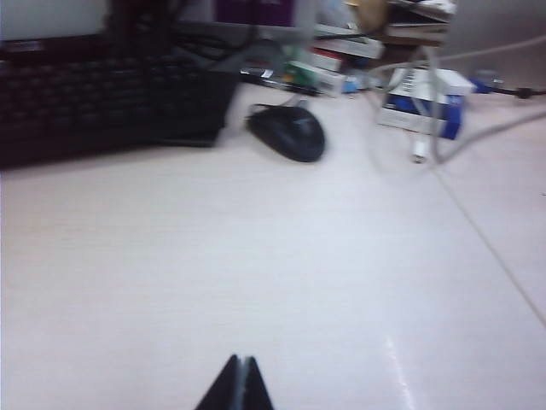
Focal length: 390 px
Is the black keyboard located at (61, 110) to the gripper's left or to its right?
Left
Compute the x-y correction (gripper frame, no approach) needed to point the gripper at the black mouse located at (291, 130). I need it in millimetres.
Right by 18 mm / down by 48 mm
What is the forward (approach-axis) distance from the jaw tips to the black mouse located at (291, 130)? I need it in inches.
Roughly 12.9 in
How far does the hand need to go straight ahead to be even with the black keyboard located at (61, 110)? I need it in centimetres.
Roughly 30.5 cm
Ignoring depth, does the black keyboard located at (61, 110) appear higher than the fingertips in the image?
Yes
